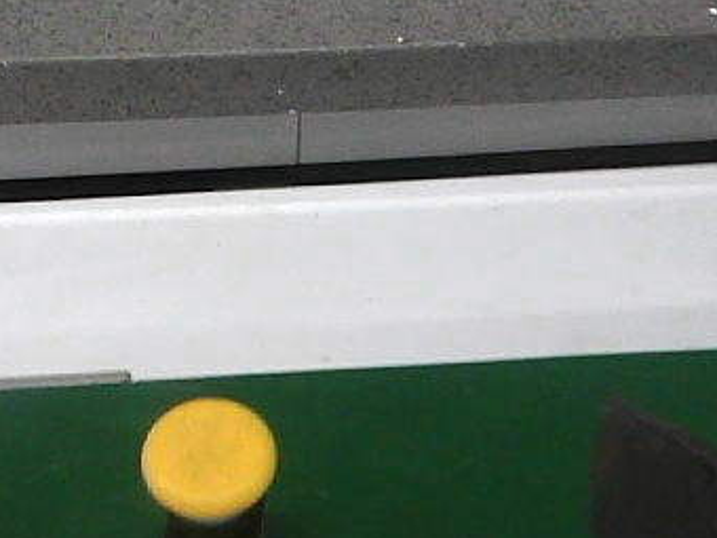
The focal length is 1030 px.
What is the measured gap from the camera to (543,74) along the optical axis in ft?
1.694

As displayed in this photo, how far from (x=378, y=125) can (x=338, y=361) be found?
13.8 cm

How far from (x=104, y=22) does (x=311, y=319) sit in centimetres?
17.6

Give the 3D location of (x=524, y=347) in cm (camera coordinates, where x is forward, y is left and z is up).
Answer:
(49.9, -7.7, -3.7)

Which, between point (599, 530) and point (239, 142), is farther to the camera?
point (239, 142)

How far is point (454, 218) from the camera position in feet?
1.815

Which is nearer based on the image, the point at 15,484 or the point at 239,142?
the point at 15,484

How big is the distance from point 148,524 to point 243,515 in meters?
0.077

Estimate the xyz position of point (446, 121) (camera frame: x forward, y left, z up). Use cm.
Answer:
(55.7, -4.6, 7.9)

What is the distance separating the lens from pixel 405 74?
507mm

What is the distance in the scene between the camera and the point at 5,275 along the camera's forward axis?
0.505 meters

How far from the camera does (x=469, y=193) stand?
0.567 meters

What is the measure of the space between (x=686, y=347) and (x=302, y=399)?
21.1 centimetres

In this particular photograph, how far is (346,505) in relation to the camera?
1.189 feet

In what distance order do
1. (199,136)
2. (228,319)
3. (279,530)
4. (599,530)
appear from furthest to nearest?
(199,136) → (228,319) → (279,530) → (599,530)

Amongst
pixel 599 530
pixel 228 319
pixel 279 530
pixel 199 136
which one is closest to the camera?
pixel 599 530

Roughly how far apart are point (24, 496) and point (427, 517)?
14.0 centimetres

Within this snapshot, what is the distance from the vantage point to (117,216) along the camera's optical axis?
538 mm

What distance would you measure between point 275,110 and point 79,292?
0.133 meters

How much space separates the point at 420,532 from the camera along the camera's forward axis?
14.11 inches

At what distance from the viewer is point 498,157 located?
586 mm

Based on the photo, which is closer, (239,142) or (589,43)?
(589,43)

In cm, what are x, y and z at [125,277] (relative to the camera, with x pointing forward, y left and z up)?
(51.0, 11.7, -0.4)
